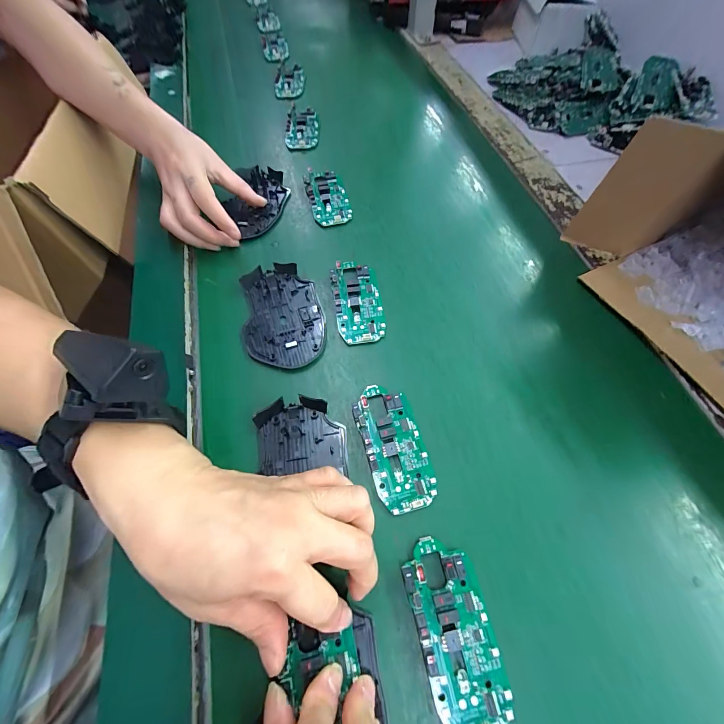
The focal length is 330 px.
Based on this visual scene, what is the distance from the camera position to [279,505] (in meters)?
0.172

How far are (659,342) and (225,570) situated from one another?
1.224ft

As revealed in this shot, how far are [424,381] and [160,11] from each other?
0.658 metres

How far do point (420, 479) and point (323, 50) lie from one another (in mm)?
627

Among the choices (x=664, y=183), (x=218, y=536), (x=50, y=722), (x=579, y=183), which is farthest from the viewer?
(x=579, y=183)

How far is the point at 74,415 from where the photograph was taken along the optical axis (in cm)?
16.7

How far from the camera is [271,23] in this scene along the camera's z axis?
0.487 meters

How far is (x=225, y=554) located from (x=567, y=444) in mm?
252

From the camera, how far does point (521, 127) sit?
446 mm

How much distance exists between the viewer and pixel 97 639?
10.09 inches

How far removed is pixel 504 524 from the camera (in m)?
0.230

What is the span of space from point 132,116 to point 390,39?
41.3cm

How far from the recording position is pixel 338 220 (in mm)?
370

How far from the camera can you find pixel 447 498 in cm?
23.9

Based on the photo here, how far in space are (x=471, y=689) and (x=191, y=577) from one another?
0.171 m

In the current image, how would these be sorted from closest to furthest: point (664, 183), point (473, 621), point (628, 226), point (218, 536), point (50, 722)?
1. point (218, 536)
2. point (473, 621)
3. point (50, 722)
4. point (664, 183)
5. point (628, 226)

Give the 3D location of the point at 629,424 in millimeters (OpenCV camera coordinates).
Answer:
(215, 50, 262)

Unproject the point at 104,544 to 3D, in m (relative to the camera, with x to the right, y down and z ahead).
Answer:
(-0.228, 0.161, 0.288)

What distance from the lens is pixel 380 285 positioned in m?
0.333

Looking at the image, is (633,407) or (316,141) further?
(316,141)

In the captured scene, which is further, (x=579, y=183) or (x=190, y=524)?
(x=579, y=183)

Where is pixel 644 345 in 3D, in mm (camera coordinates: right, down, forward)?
(250, -15, 289)

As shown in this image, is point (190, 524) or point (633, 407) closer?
point (190, 524)
